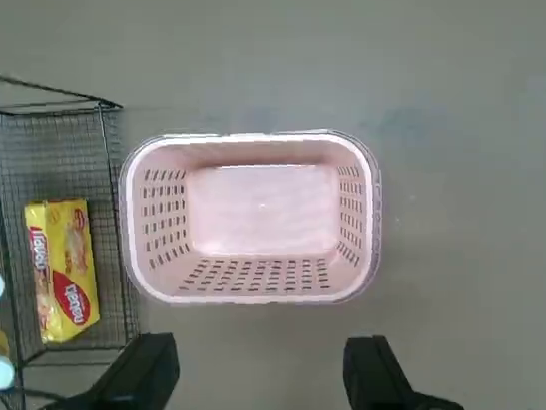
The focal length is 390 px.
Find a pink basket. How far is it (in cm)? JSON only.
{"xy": [251, 284], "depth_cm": 50.8}
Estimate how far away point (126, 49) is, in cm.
59.6
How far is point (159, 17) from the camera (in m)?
0.59
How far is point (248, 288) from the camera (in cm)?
49.0
